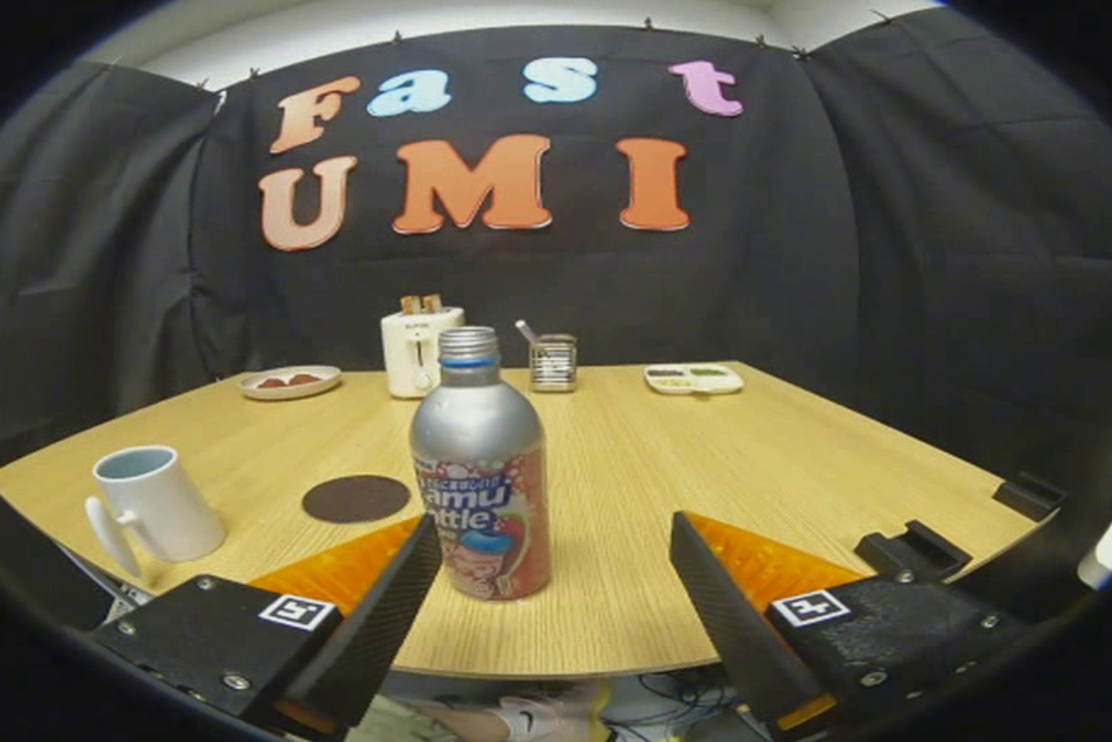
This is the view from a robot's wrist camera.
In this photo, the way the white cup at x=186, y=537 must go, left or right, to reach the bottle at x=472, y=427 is right.
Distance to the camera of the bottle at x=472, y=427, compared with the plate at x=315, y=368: closer.
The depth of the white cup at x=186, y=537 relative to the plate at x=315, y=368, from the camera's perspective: closer.
